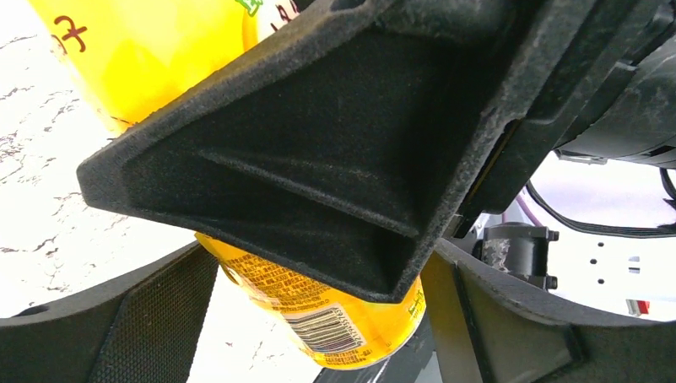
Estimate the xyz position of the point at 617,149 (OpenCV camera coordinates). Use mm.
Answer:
(72, -11, 94)

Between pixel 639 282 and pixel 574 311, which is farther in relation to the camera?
pixel 639 282

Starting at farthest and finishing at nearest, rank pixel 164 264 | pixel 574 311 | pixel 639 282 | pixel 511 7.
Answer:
pixel 639 282, pixel 164 264, pixel 574 311, pixel 511 7

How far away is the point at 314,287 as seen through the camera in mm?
113

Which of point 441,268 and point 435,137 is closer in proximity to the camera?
point 435,137

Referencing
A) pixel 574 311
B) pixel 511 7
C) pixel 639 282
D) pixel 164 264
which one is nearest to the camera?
pixel 511 7

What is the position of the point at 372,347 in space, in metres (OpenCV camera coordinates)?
(0.013, 0.057, 0.133)

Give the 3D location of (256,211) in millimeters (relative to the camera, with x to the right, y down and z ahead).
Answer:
(-19, 5, 85)

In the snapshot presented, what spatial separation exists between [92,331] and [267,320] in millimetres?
265

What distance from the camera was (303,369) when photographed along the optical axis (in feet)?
1.106

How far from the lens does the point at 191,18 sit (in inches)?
2.94

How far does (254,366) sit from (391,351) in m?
0.210

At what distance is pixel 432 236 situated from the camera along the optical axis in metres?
0.070

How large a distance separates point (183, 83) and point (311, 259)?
0.047 m

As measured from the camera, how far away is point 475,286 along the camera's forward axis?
9.0 cm

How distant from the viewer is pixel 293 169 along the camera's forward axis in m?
0.075

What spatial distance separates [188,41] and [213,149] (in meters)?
0.023

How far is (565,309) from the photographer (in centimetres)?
7.3

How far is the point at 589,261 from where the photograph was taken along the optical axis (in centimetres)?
34.0

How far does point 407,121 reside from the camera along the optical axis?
0.069 metres

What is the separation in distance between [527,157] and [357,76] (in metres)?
0.040

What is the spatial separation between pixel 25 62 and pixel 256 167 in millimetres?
243

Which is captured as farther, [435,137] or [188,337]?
[188,337]
